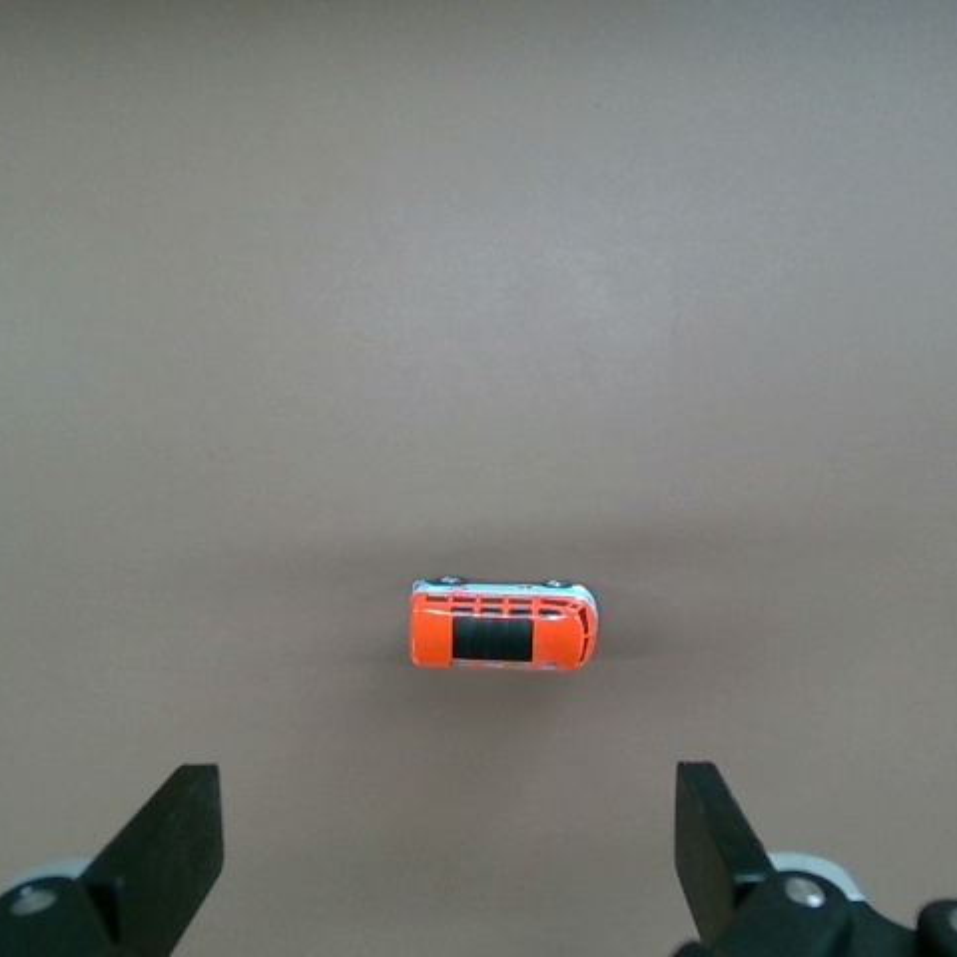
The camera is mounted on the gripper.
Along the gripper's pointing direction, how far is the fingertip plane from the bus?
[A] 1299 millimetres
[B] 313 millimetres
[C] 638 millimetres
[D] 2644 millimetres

[B]

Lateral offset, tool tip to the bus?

Right 11 millimetres

